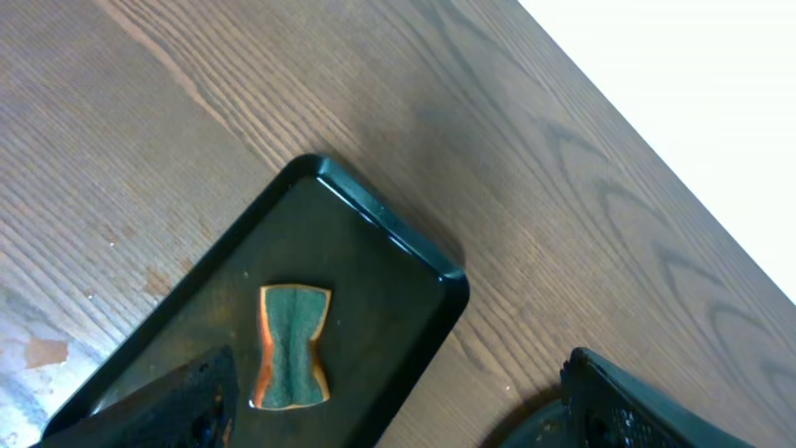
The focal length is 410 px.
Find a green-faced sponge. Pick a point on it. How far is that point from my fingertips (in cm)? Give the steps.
Where the fingertips would meet: at (396, 367), depth ~ 9.5 cm
Green-faced sponge: at (291, 386), depth ~ 30.3 cm
Forward = object depth - fingertip depth = 30.3 - 9.5 = 20.8 cm
Right of the fingertips ~ -8.1 cm
Down from the fingertips ~ 8.8 cm
Straight-line distance = sqrt(forward**2 + right**2 + down**2) = sqrt(20.8**2 + (-8.1)**2 + 8.8**2) = 24.0 cm
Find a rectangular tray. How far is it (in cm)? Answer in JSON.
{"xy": [316, 235], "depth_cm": 35.4}
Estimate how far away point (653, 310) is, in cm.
45.3
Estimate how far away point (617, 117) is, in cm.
48.8
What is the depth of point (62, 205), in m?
0.305
